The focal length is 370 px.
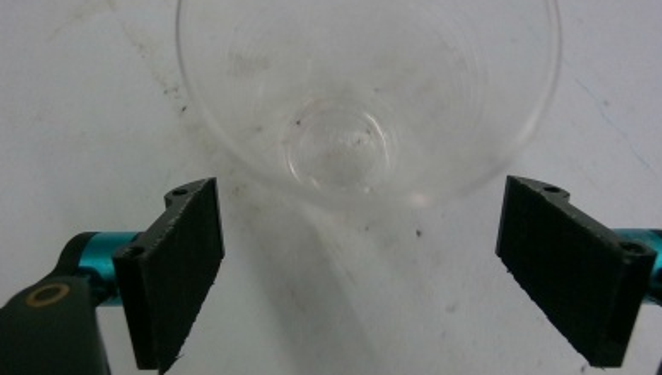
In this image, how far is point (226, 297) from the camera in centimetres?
14.7

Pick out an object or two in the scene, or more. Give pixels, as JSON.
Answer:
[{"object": "single clear cup", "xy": [360, 87]}]

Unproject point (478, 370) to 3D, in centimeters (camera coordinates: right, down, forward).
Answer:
(5.8, 7.2, 14.8)

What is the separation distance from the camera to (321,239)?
15.3 cm

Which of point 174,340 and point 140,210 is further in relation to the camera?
point 140,210

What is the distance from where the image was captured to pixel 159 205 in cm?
15.1

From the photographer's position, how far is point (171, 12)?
16.6 centimetres

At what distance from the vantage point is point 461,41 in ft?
0.561

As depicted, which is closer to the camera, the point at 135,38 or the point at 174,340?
the point at 174,340

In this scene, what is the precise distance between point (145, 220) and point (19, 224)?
51mm

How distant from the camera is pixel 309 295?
0.149 meters

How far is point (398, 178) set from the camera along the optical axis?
15.9 centimetres

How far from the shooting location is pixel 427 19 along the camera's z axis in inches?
6.77

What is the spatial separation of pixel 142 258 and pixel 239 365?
0.328 ft

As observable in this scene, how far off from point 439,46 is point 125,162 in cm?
14.8

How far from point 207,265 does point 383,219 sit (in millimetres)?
85

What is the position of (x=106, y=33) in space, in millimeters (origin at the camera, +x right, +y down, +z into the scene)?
(-102, -70, 163)
